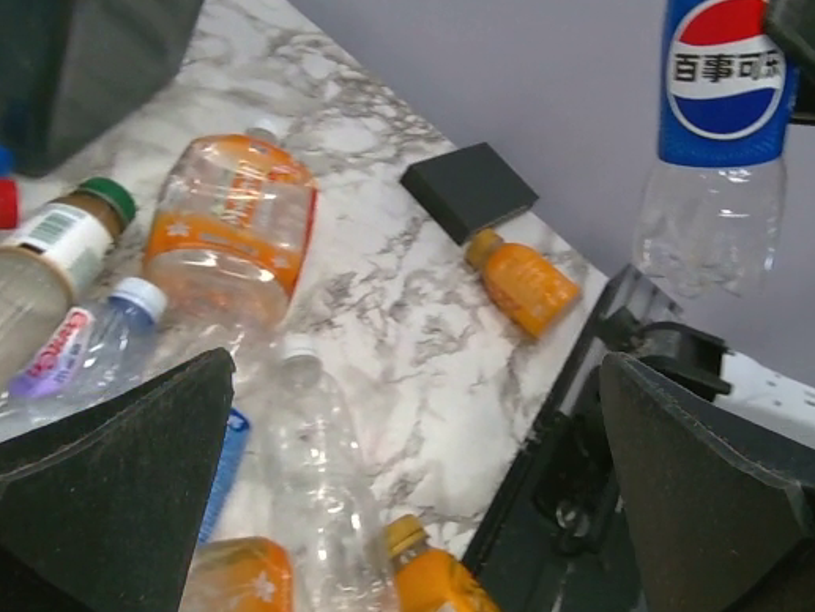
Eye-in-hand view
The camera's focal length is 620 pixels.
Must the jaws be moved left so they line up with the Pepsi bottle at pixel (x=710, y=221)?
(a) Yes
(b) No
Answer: b
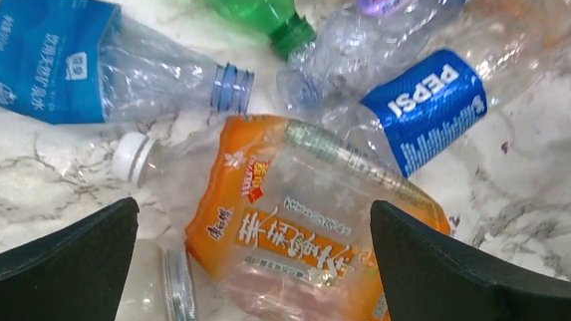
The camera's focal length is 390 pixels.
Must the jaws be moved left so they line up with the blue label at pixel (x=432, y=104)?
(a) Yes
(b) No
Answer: b
